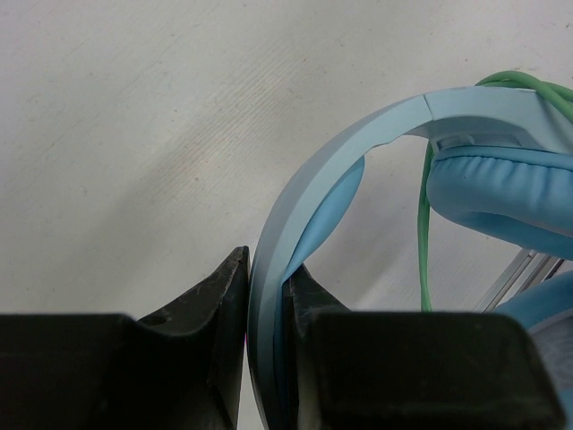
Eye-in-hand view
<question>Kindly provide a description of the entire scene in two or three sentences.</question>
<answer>A pair of light blue headphones with padded ear cushions extends beyond the right side of the view, above a plain, pale surface. A green cable loops around the headphones and hangs down beside one cushion. At the bottom of the view, the black fingers of a gripper are positioned on either side of the headband.</answer>
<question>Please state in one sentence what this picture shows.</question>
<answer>The picture shows a black gripper grasping the headband of light blue headphones, which have a green cable draped around them, over a pale surface.</answer>
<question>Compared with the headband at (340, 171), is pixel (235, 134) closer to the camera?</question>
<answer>no</answer>
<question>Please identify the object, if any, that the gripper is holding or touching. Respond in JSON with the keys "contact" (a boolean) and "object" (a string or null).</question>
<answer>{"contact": true, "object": "headband of the light blue headphones"}</answer>
